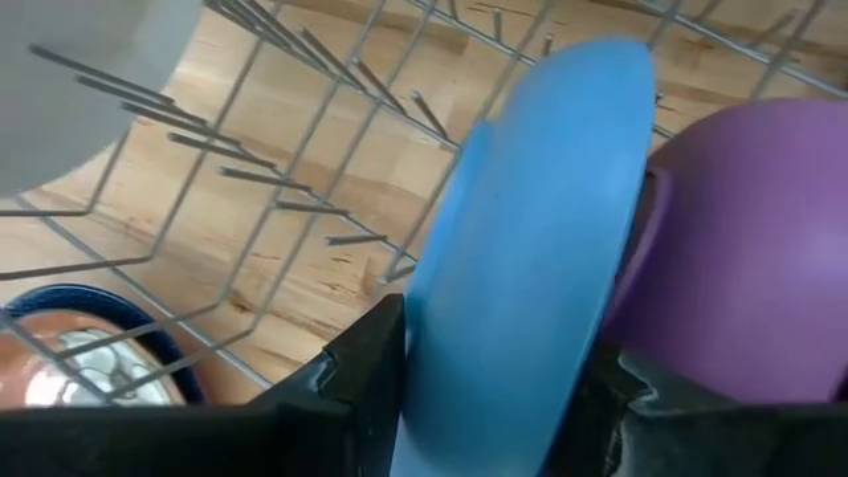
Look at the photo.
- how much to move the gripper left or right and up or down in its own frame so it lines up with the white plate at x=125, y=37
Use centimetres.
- left by 19.7 centimetres, then up by 7.7 centimetres
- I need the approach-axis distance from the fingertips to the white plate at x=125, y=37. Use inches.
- 7.8 inches
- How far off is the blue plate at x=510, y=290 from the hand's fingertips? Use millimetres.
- 32 millimetres
